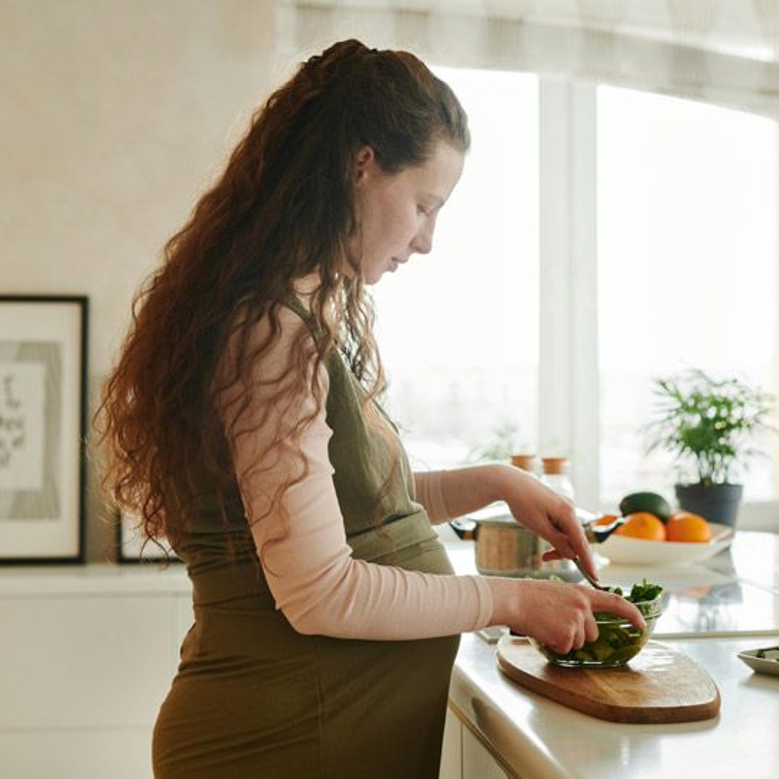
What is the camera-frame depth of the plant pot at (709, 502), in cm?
272.7
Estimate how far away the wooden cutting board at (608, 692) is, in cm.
128.8
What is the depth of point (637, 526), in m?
2.338
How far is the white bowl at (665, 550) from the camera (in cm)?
233.2
